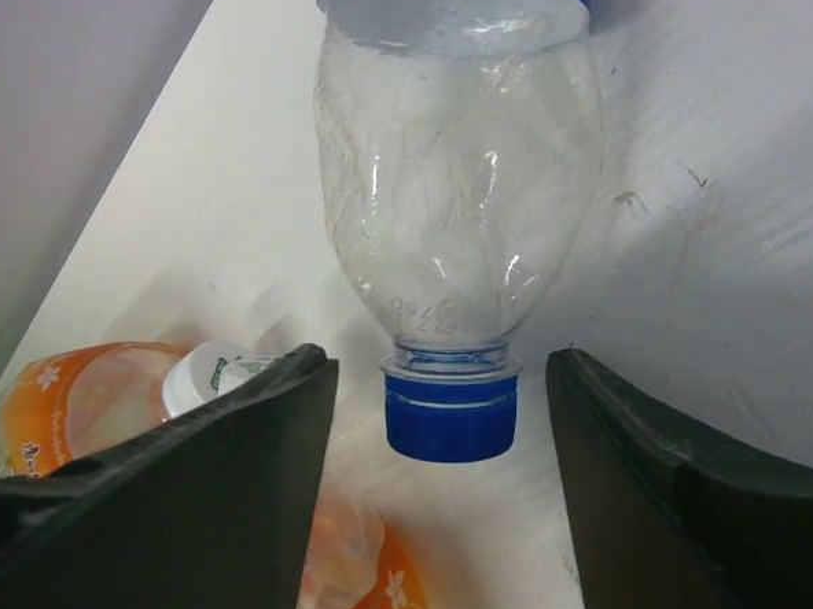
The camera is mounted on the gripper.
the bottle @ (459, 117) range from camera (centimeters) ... 12.7
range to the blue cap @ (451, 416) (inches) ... 4.9
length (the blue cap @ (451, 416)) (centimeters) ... 2.8
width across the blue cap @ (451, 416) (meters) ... 0.019
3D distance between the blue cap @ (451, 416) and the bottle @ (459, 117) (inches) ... 2.5
